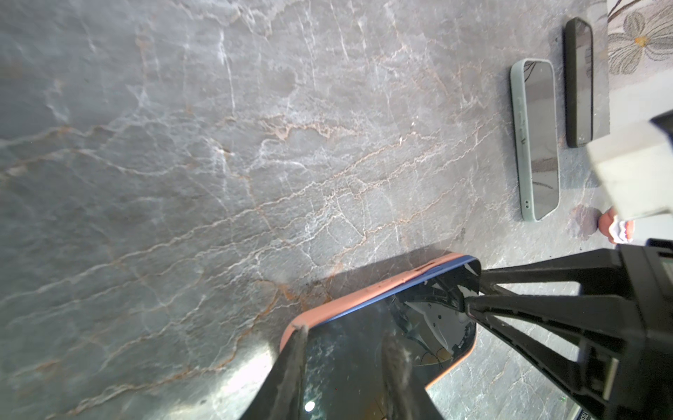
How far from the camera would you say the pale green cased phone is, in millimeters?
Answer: 233mm.
